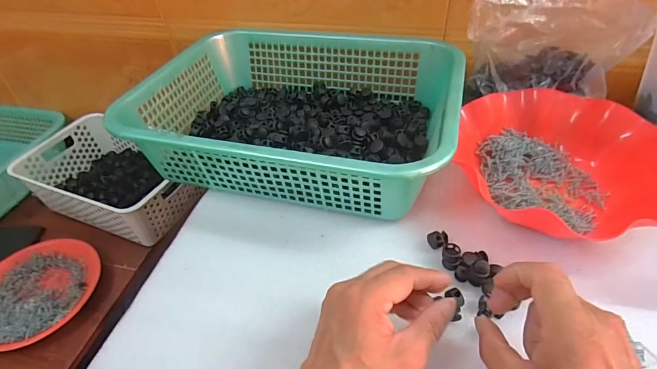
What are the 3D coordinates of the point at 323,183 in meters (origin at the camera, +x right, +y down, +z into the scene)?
(-0.006, -0.001, 0.400)

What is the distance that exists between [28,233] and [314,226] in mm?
634

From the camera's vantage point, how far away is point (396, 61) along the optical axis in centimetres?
56.8

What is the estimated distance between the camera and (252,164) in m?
0.409

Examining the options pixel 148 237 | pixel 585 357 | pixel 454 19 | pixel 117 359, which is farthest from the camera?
pixel 148 237

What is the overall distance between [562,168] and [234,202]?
392 millimetres

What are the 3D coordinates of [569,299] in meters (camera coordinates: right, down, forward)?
(0.144, 0.069, 0.234)

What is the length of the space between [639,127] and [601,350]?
1.075 ft

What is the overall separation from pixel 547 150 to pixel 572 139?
0.116 ft

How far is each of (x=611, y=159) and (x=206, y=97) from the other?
54.2 centimetres

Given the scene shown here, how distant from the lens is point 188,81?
56.2 centimetres

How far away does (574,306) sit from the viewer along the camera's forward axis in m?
0.233

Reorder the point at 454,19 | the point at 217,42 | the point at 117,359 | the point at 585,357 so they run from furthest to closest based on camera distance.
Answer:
the point at 217,42, the point at 454,19, the point at 117,359, the point at 585,357

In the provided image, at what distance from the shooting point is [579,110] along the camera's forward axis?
0.474 meters

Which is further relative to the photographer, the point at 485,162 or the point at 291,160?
the point at 485,162

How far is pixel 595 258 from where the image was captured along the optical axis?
0.378 metres

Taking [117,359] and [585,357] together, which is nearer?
[585,357]

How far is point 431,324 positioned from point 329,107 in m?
0.375

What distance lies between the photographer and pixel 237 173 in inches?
17.02

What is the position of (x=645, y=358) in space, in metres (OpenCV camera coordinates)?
(0.250, 0.138, 0.310)

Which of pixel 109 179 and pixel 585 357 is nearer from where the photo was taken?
pixel 585 357

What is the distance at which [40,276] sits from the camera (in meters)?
0.661

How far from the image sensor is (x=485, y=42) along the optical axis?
1.600 feet
